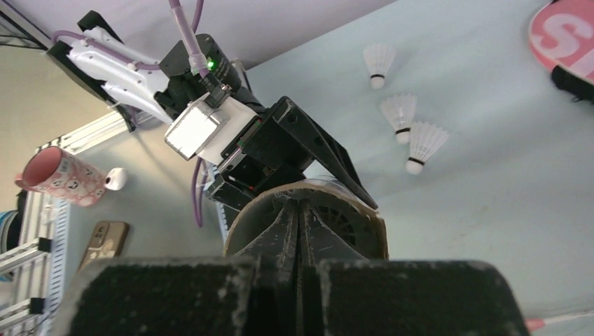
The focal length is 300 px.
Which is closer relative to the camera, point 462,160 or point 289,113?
point 289,113

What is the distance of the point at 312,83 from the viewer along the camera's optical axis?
640 mm

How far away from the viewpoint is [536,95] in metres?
0.499

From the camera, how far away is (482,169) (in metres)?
0.468

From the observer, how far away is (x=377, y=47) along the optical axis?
0.583m

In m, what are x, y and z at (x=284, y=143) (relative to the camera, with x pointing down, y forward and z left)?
(-0.023, 0.276, 0.014)

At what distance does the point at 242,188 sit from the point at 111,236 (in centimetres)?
45.6

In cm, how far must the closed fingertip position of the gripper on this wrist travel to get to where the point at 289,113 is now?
11.4

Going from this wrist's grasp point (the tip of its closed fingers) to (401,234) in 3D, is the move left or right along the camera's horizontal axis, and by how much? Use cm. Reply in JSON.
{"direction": "right", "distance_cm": 15.5}

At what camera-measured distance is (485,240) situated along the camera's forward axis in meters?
0.423

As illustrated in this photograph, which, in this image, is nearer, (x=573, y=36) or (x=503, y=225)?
(x=503, y=225)

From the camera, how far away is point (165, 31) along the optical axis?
63.1 cm

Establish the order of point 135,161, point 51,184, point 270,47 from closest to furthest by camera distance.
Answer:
point 51,184 < point 135,161 < point 270,47

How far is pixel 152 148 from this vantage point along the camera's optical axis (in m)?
0.681

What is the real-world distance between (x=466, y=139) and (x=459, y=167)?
0.178 feet

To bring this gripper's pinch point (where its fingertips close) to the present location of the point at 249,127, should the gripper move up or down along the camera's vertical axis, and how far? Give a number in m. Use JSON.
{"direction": "up", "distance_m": 0.054}

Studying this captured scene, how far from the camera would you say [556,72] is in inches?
19.31

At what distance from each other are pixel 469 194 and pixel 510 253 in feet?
0.313

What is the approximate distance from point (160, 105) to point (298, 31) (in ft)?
1.534

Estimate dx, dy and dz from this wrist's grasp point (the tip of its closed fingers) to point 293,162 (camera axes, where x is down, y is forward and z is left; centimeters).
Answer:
(-2.4, 16.2, 0.5)

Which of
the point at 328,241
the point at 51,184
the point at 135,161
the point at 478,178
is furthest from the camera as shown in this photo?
the point at 135,161

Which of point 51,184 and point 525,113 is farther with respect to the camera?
point 51,184

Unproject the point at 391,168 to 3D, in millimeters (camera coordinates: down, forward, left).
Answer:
(0, 510, -155)

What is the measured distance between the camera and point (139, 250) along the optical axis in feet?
1.854

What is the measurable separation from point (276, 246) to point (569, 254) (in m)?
0.480

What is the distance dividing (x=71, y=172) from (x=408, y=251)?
625 millimetres

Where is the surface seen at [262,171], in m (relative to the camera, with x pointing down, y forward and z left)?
(0.003, 0.299, 0.037)
